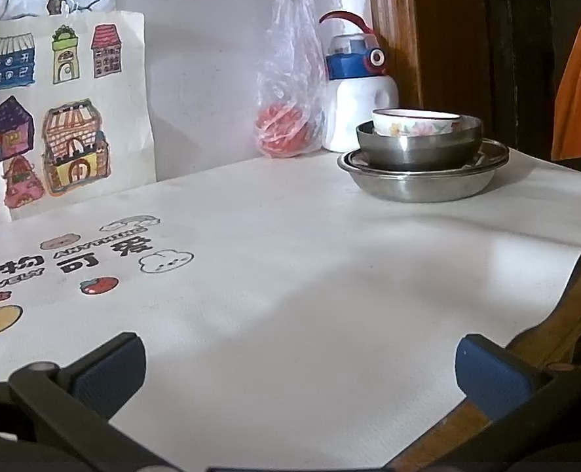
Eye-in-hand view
Between the surface at (446, 65) and the surface at (323, 463), the one more in the foreground is the surface at (323, 463).
The surface at (132, 38) lies at a distance from the surface at (422, 210) of about 403mm.
In camera coordinates, the surface at (197, 110) has a depth of 617mm.
In camera coordinates, the surface at (422, 210) has a depth of 391mm.
The actual distance between the surface at (189, 247) and the surface at (36, 59) is close to 319mm.
From where the picture was taken, the surface at (189, 247) is about 366mm away.
The surface at (132, 38) sits 536mm from the camera.
